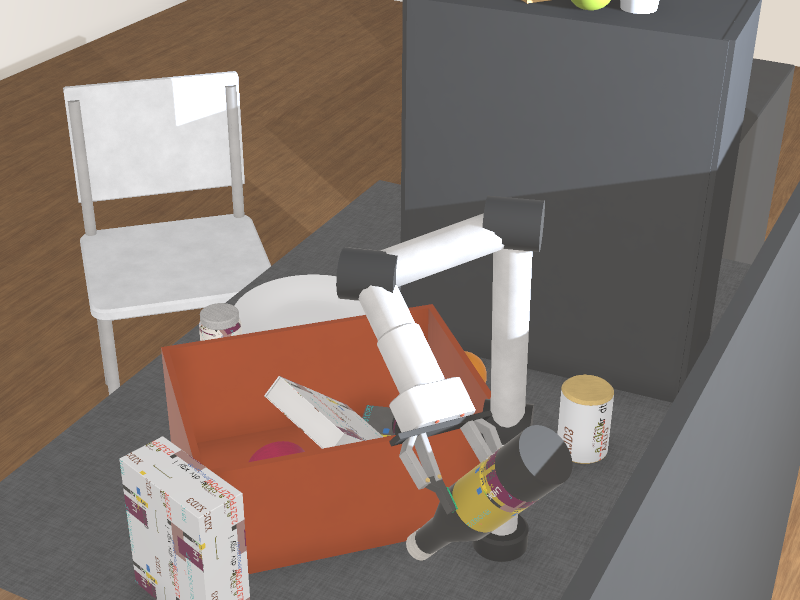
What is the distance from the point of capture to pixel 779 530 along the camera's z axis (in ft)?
7.93

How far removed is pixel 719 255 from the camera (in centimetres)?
199.0

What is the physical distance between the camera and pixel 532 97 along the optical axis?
5.879 feet

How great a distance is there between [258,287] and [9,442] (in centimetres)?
131.7

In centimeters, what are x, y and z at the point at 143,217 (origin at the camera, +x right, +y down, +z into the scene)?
(-87.7, -28.2, 429.7)

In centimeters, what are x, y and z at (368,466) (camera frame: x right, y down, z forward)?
(-4.0, 20.9, 157.8)

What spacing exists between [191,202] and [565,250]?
2709 millimetres

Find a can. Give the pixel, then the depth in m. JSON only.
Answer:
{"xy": [586, 417], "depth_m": 1.759}

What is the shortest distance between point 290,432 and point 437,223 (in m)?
0.40

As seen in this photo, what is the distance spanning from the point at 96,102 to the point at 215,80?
29.2 cm

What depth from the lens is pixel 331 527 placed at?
1.61 m

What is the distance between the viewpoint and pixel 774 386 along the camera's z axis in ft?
5.72

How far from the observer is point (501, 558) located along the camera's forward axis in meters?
1.62

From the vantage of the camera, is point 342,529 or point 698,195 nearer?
point 342,529

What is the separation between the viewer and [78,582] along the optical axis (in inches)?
62.58

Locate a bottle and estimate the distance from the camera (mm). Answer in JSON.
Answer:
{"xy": [497, 490], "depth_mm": 1171}

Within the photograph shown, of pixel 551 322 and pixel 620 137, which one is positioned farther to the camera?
pixel 551 322

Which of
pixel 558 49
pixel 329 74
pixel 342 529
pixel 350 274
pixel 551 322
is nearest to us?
pixel 350 274

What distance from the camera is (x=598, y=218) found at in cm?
184.0
